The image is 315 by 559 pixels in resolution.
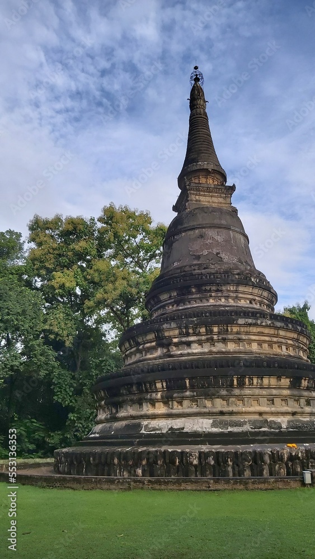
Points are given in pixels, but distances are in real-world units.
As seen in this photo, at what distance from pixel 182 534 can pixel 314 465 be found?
5392mm

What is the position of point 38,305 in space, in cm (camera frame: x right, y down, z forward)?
(-622, 136, 2347)

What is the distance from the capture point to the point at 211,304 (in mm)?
17266

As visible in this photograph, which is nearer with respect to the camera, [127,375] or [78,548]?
[78,548]

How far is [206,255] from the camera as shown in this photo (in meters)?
19.1

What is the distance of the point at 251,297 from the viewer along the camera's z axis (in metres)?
18.1

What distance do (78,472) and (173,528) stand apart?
21.0 ft

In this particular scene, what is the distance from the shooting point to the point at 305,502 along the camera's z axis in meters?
7.38

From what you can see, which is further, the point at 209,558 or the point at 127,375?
the point at 127,375

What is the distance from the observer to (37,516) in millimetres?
7012

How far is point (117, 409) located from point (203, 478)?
5.69 meters

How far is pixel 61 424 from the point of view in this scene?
25.9m

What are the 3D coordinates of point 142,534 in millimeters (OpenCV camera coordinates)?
(-182, 3197, 5629)

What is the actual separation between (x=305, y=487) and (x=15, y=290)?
1727 cm

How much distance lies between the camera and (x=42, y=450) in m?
23.5

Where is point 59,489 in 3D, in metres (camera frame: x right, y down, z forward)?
(-2.18, 4.68, 10.02)

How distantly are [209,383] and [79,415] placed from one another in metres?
12.8

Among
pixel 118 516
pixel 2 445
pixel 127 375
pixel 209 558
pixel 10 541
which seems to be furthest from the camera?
pixel 2 445

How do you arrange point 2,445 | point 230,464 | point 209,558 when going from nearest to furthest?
point 209,558 → point 230,464 → point 2,445

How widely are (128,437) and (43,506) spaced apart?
4.65 m

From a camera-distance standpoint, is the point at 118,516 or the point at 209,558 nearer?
the point at 209,558

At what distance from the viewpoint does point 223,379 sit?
12.5m

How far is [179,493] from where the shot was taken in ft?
28.0
